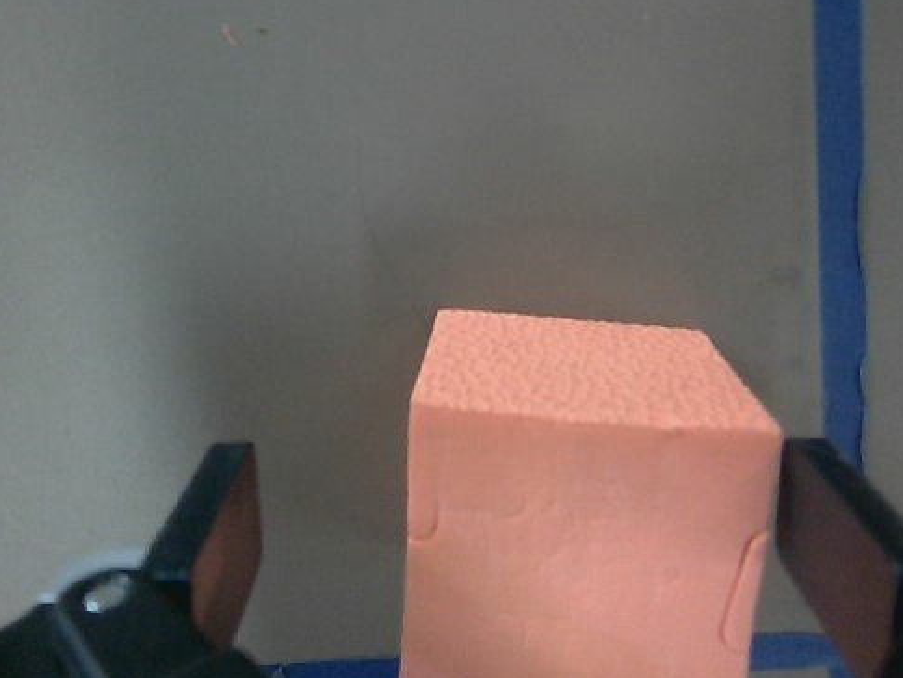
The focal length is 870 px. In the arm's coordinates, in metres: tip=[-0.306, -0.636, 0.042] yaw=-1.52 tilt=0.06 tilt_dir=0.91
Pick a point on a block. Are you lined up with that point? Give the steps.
Block: at (588, 535)
Spot straight below the gripper: (516, 464)
Error right in the image ≈ 0.012 m
Error up in the image ≈ -0.005 m
Image right, in the arm's axes = (cos(yaw), sin(yaw)) = (cos(-1.52), sin(-1.52)) = (0.051, -0.999)
Image up, in the arm's axes = (-sin(yaw), cos(yaw)) = (0.999, 0.051)
Move = error right · image right + error up · image up = 0.012 · (0.051, -0.999) + (-0.005) · (0.999, 0.051) = (-0.004, -0.012) m
Target = tip + move = (-0.306, -0.636) + (-0.004, -0.012) = (-0.310, -0.648) m
Length of the move = √((-0.004)² + (-0.012)²) = 0.013 m
Lined up (within 0.02 m)? 0.013 < 0.02, so yes
